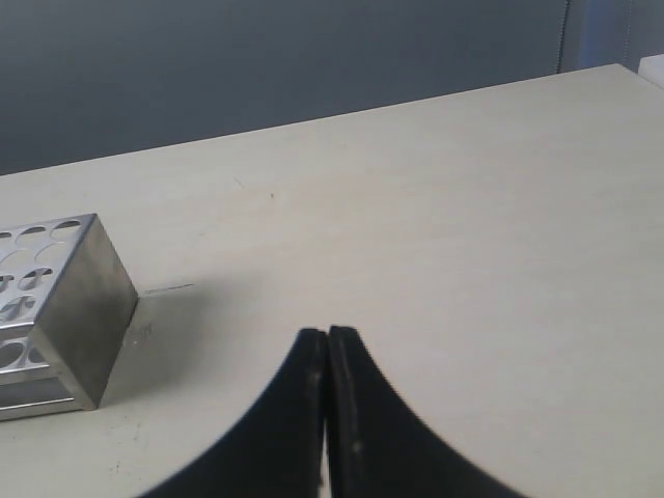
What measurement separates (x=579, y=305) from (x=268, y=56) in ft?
2.28

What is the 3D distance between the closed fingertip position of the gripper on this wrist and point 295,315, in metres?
0.26

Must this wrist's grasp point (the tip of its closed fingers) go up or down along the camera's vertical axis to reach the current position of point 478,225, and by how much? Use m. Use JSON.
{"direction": "up", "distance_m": 0.033}

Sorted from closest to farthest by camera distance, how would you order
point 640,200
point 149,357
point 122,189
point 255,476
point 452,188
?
point 255,476 < point 149,357 < point 640,200 < point 452,188 < point 122,189

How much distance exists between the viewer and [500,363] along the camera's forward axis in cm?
31.4

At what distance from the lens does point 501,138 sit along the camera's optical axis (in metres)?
0.53

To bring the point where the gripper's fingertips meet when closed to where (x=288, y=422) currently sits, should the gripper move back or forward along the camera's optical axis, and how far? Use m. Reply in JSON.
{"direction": "back", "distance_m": 0.043}

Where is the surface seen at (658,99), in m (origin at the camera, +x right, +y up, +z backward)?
(0.343, 0.134, -0.541)

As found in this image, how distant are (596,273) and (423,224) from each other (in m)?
0.14

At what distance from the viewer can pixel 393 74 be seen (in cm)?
88.9

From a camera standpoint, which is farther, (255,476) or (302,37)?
(302,37)

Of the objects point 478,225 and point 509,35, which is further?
point 509,35

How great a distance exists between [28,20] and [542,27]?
2.773ft

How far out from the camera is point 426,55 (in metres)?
0.87

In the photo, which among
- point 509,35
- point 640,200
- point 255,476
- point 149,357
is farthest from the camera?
point 509,35

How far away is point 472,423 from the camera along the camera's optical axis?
0.29m

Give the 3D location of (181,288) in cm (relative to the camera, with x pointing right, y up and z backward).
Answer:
(-12.5, -5.2, -42.9)

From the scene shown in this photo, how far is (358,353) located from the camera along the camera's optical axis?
0.10 metres

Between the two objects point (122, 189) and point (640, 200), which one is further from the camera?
point (122, 189)

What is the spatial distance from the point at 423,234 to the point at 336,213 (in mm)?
89

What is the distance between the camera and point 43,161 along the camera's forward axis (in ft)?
3.37

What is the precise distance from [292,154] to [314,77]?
0.36 metres

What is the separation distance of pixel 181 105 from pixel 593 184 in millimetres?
729

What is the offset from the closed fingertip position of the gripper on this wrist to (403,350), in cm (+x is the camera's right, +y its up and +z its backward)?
(4.8, -4.9, -21.5)

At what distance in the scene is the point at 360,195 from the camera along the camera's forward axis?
494 mm

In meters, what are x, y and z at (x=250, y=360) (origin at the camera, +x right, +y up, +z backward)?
(-0.055, -0.092, -0.351)

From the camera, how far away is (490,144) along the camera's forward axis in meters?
0.53
